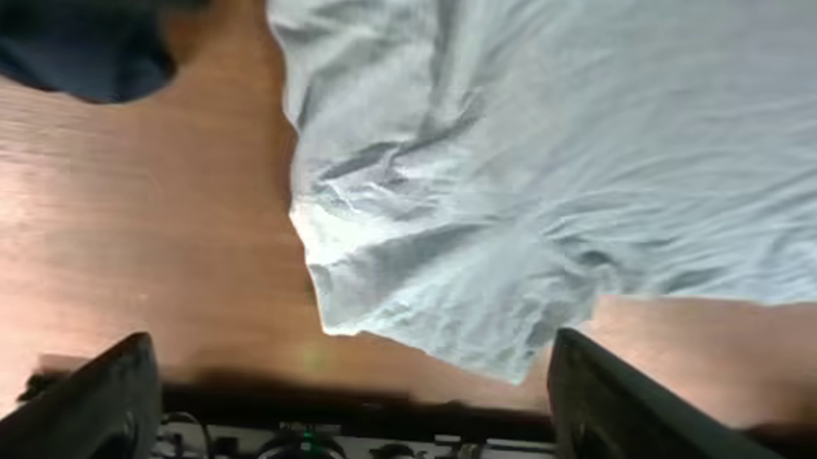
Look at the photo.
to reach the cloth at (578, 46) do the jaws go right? yes
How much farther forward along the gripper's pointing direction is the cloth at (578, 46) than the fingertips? 206 millimeters
